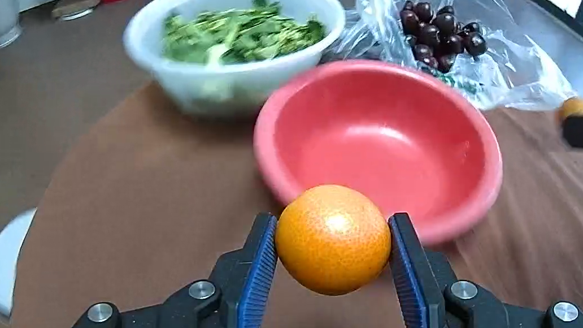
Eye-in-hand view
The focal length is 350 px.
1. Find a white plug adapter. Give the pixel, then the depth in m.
not in the image
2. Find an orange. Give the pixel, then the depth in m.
x=333, y=246, 0.100 metres
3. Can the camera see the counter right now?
yep
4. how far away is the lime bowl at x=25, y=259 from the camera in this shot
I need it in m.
no lime bowl visible
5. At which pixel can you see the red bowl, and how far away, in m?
x=377, y=143, 0.334 metres
